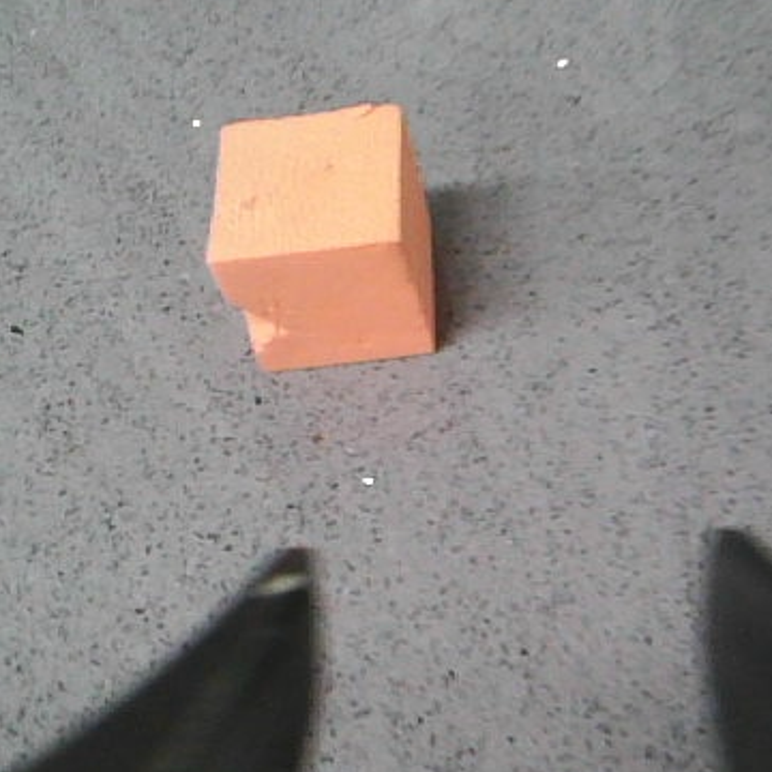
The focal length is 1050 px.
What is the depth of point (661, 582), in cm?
30.7
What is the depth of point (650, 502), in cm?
32.2
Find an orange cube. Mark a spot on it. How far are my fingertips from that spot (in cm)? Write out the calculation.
Where the fingertips would meet: pixel (532, 618), depth ≈ 11.7 cm
Orange cube: pixel (322, 236), depth ≈ 31.4 cm
Forward = object depth − fingertip depth = 31.4 − 11.7 = 19.7 cm
Right of the fingertips ≈ -5.8 cm
Down from the fingertips ≈ -5.9 cm
Distance = √(forward² + right² + down²) = √(19.7² + (-5.8)² + (-5.9)²) = 21.4 cm
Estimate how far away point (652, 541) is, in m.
0.315
